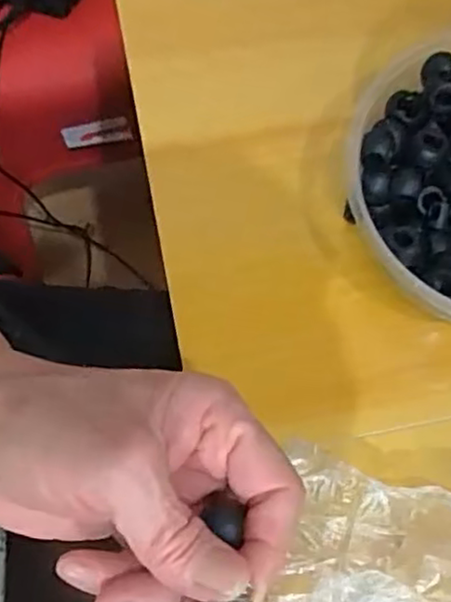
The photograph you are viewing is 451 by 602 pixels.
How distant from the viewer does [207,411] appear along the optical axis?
8.26 inches

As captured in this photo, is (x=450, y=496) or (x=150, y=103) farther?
(x=150, y=103)

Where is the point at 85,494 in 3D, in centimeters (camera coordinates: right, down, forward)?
(-3.8, 5.4, 18.5)

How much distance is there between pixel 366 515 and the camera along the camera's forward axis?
0.284 m

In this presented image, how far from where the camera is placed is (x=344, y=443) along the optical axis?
30.0 cm

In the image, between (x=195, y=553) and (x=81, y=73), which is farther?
(x=81, y=73)

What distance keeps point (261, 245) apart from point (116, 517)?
0.181m

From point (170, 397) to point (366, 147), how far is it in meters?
0.156

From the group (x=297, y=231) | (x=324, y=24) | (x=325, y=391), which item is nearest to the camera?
(x=325, y=391)

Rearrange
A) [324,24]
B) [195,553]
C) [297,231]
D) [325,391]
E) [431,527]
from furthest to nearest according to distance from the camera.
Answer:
[324,24], [297,231], [325,391], [431,527], [195,553]

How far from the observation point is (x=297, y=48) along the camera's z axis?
38.0 centimetres

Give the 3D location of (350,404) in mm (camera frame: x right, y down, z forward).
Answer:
(58, 48, 307)

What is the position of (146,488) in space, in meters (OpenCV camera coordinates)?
(-0.022, 0.052, 0.184)

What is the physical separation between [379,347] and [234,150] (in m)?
0.128

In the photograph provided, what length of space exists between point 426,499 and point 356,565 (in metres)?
0.042

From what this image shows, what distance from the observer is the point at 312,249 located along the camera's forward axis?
13.30 inches

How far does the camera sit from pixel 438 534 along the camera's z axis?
0.901 feet

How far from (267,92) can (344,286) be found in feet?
0.388

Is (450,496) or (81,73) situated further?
(81,73)

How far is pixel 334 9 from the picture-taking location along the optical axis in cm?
37.8

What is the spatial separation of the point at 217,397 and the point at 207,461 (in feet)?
0.067

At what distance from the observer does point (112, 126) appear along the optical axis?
2.128 ft

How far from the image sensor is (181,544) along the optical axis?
18.9 centimetres
